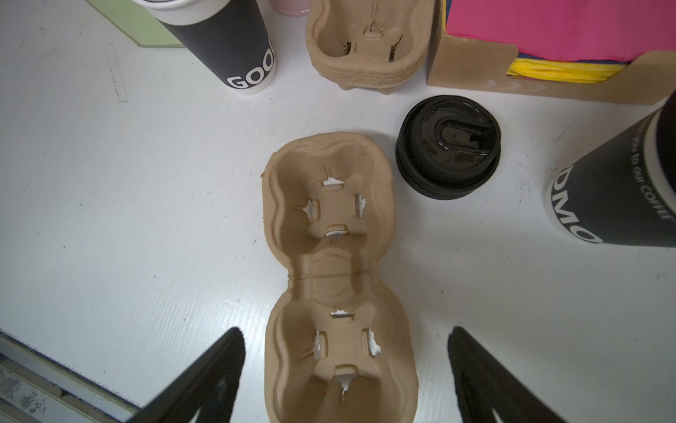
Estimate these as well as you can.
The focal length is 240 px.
After rotating the image 180 degrees, does the brown two-cup carrier appear to the left of the loose black lid? no
Suppose wrapping paper unrolled sideways across the frame reached the loose black lid first and the brown two-cup carrier second. Which edge, right or left, did it start at? right
